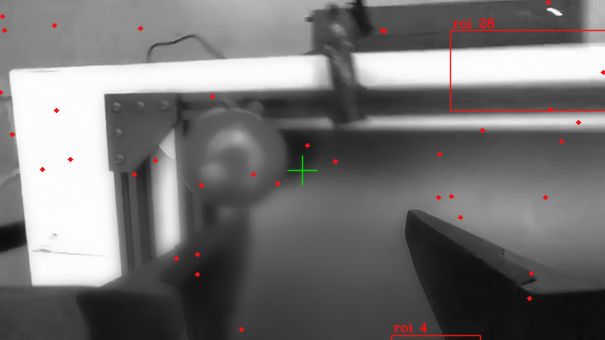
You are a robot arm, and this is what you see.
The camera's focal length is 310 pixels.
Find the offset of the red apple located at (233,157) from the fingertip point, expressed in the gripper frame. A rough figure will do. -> Measured from the fingertips in the gripper frame, the red apple located at (233,157) lies 53 millimetres to the left, 2 millimetres up and 77 millimetres forward.
